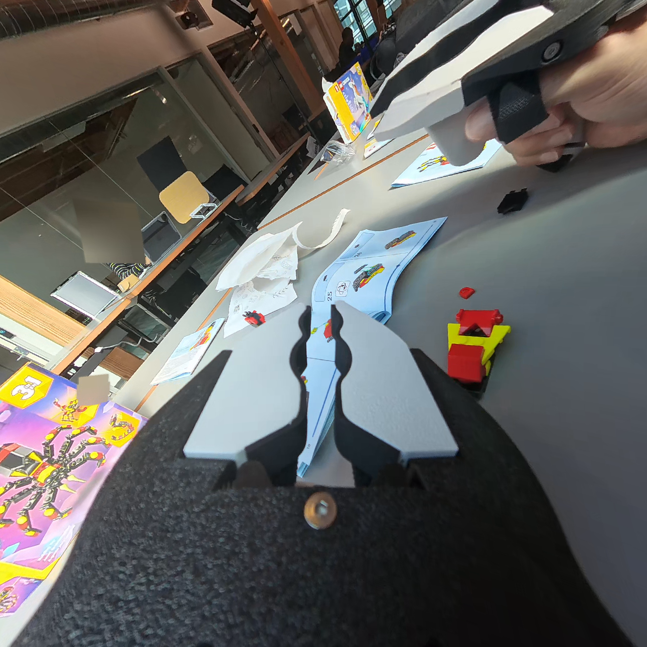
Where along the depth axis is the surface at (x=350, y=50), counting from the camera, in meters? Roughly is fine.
4.73 m.
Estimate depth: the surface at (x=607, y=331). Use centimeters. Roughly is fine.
13 cm.
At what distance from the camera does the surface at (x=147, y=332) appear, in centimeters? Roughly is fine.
413 cm.
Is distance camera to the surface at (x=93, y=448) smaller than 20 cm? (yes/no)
No.
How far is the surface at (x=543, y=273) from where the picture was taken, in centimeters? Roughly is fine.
17 cm.
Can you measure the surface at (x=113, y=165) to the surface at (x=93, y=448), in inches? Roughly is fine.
178 in.
